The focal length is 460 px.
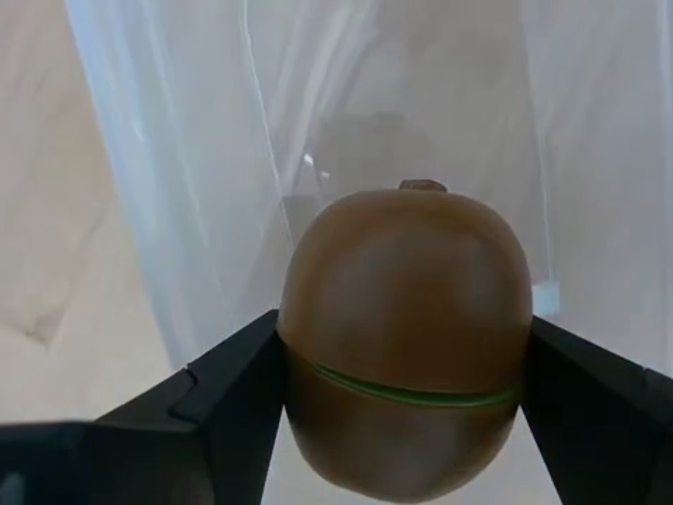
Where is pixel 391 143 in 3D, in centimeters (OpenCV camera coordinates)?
(1.7, -3.3, 13.7)

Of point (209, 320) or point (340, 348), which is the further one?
point (209, 320)

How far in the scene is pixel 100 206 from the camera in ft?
0.465

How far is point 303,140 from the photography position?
0.137 meters

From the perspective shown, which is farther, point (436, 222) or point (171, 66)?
point (171, 66)

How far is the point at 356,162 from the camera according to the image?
5.43 inches

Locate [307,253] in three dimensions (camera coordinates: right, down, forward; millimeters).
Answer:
(-5, 0, 88)

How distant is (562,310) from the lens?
0.478ft

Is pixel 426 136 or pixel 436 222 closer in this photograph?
pixel 436 222

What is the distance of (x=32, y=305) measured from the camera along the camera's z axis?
0.485 ft

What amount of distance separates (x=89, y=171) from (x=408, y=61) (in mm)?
101

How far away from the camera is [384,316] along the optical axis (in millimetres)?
80

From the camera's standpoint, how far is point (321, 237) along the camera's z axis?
0.087 metres

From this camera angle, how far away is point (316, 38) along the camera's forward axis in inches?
5.18

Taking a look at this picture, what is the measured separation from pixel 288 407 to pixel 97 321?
8.7cm

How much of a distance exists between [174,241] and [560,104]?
0.411ft

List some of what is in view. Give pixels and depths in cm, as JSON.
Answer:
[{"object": "brown round fruit", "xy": [405, 337], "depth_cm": 8.0}]

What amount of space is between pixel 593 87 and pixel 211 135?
0.381 ft
